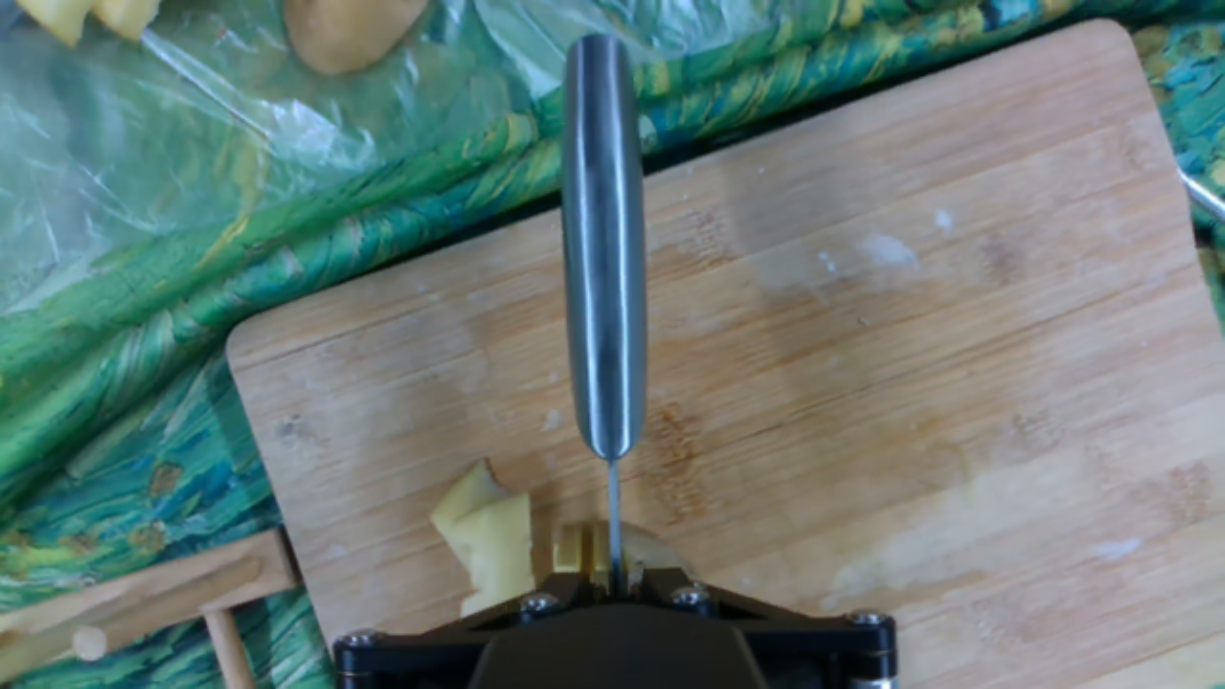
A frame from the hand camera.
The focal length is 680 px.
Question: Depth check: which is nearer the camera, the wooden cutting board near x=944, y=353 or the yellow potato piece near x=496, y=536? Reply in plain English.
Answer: Going with the yellow potato piece.

